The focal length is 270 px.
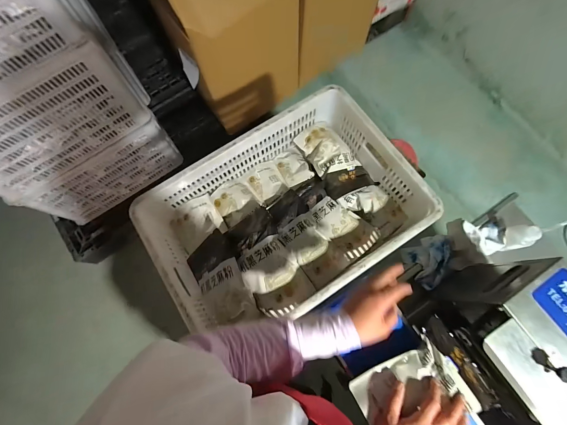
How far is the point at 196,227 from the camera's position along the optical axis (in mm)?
720

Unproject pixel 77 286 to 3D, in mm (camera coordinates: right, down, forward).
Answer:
(-1005, 365, 1308)

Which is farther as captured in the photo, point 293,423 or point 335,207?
point 335,207

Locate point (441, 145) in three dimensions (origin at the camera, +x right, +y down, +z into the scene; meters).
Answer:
(1.020, -0.433, 1.755)

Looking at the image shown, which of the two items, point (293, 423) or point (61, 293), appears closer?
point (293, 423)

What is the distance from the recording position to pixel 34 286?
1372 mm

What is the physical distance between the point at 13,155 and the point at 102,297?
2.560ft

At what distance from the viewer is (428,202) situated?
62.6cm

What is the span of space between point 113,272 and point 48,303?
0.343m

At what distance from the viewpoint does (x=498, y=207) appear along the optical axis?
0.703 m

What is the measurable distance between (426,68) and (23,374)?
2.775 metres

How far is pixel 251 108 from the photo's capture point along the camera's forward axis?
1295 mm

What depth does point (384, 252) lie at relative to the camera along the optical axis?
1.877 feet

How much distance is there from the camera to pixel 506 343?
0.400 m

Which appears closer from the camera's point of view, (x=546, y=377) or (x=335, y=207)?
(x=546, y=377)

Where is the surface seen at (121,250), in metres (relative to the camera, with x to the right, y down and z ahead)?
(-0.825, 0.193, 1.367)

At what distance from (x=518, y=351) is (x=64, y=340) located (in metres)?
1.643

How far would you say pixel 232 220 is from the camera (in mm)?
751

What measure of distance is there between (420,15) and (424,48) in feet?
0.594

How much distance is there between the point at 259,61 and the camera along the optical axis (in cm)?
113.0

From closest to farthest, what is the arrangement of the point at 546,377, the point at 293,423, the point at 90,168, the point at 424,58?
the point at 293,423, the point at 546,377, the point at 90,168, the point at 424,58

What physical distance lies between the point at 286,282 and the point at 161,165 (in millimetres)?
965

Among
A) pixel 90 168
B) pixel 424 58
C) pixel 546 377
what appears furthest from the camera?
pixel 424 58
